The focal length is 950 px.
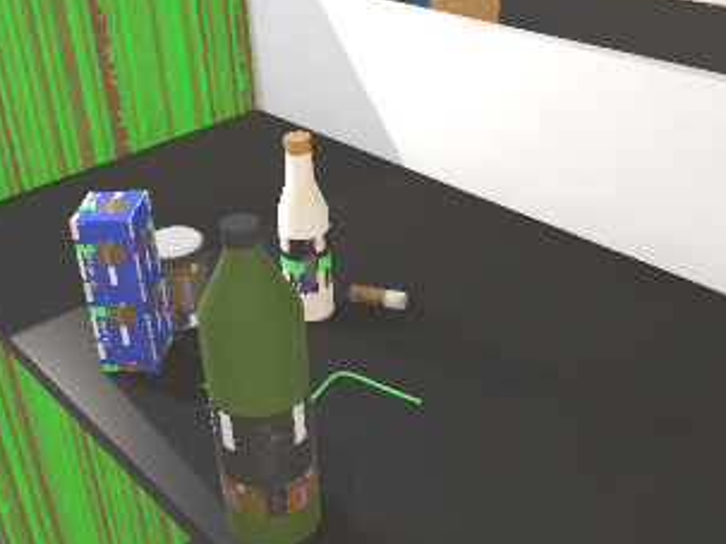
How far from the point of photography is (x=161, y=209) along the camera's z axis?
145.7cm

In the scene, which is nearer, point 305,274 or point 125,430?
point 125,430

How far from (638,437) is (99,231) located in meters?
0.591

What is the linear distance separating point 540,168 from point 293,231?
0.404 meters

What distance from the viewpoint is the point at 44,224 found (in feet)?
4.701

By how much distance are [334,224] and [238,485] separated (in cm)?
63.4

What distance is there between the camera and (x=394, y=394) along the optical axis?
1.038m

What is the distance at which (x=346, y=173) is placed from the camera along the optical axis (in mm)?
1539

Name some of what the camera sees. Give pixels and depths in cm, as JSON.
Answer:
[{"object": "box", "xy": [123, 279], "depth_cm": 102.4}, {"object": "can", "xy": [183, 274], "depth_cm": 112.3}, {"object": "bottle", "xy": [259, 391], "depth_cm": 75.6}]

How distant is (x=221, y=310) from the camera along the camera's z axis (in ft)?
2.403

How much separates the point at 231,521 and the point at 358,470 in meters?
0.145

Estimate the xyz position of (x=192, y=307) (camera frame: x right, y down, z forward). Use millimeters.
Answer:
(-209, 44, 1150)

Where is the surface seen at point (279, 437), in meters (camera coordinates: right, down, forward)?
(-0.070, 0.138, 0.784)

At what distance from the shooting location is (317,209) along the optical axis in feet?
3.625

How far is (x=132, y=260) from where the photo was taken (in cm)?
101.0

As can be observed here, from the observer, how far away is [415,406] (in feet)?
3.352
